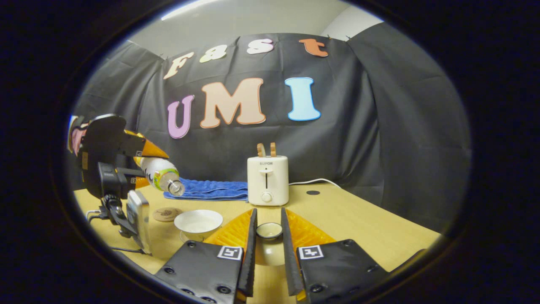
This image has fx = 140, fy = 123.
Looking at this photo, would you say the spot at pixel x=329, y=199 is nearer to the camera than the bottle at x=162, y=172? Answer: No.
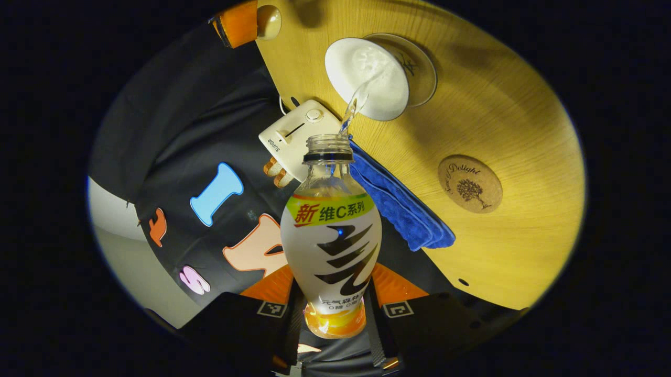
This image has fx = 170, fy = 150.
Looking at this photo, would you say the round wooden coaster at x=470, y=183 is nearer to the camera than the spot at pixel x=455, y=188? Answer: Yes.
